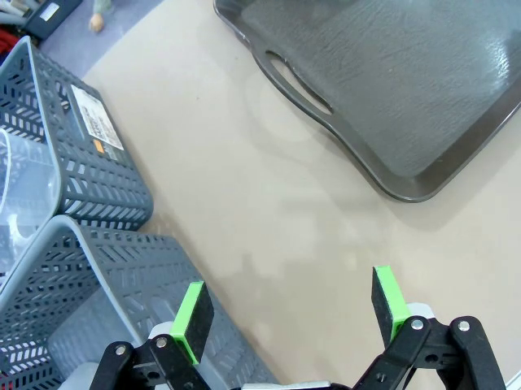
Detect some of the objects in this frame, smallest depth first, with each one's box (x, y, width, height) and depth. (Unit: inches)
gray plastic basket: [0, 37, 153, 193]; 8.0 in
dark gray tray: [214, 0, 307, 202]; 8.9 in
gray plastic basket: [0, 215, 276, 175]; 9.8 in

